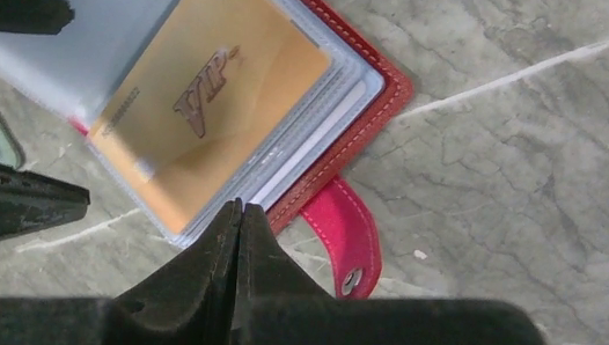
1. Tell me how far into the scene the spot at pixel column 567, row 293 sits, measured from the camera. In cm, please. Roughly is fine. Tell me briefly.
The camera is 17 cm from the spot at pixel column 567, row 293.
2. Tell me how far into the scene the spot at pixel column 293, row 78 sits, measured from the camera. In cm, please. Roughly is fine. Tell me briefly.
The camera is 16 cm from the spot at pixel column 293, row 78.
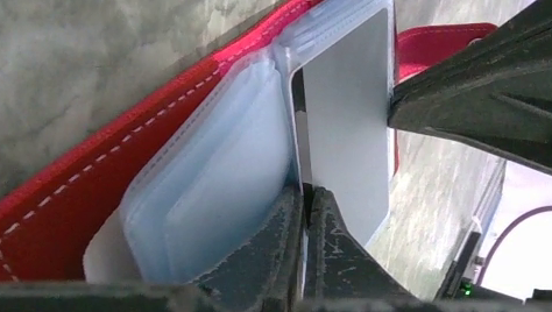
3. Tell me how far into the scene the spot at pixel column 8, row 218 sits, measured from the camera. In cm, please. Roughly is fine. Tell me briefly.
The camera is 8 cm from the spot at pixel column 8, row 218.
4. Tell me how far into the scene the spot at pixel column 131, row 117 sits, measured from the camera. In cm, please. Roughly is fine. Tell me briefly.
The camera is 10 cm from the spot at pixel column 131, row 117.
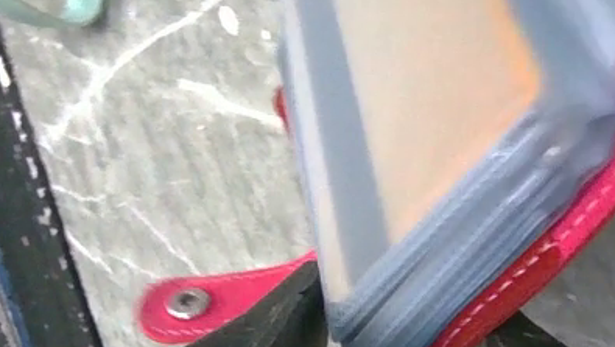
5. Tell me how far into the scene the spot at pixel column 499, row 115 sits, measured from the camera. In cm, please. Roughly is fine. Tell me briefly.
The camera is 9 cm from the spot at pixel column 499, row 115.
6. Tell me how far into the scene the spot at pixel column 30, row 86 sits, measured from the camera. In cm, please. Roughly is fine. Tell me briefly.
The camera is 29 cm from the spot at pixel column 30, row 86.
